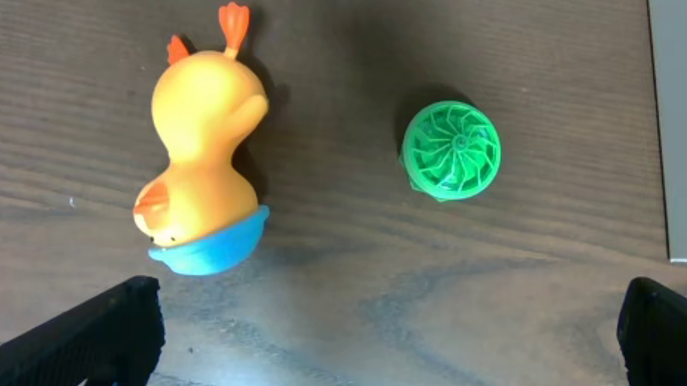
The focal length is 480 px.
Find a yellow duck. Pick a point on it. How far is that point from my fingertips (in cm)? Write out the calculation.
Where the fingertips would meet: pixel (379, 303), depth ≈ 9.5 cm
Yellow duck: pixel (200, 216), depth ≈ 20.2 cm
Ahead = object depth - fingertip depth = 20.2 - 9.5 = 10.7 cm
Right of the fingertips ≈ -7.6 cm
Down from the fingertips ≈ 0.1 cm
Straight-line distance = √(ahead² + right² + down²) = √(10.7² + (-7.6)² + 0.1²) = 13.1 cm
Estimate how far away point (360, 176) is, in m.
0.264
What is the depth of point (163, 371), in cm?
22.9
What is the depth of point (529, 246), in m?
0.269
